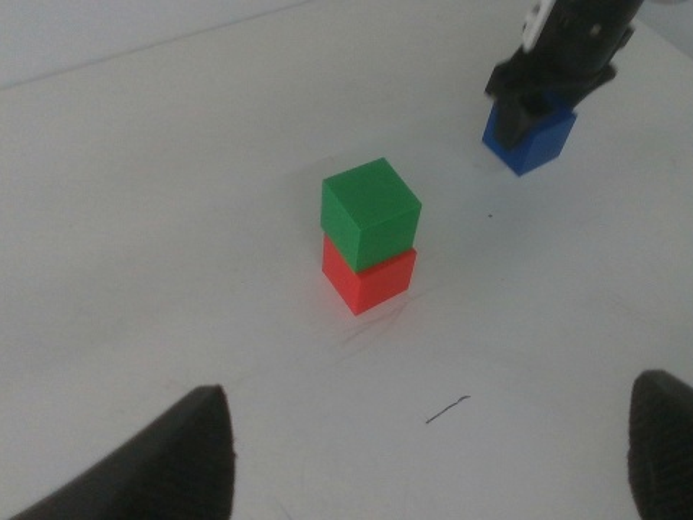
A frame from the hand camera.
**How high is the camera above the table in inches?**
Roughly 17.3 inches.

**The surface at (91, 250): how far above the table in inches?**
Roughly 0.0 inches.

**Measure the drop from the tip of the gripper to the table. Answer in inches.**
Roughly 12.9 inches.

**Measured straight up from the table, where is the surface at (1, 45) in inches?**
Roughly 3.0 inches.

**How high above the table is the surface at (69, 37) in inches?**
Roughly 2.5 inches.

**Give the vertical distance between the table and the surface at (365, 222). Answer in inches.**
Roughly 4.5 inches.

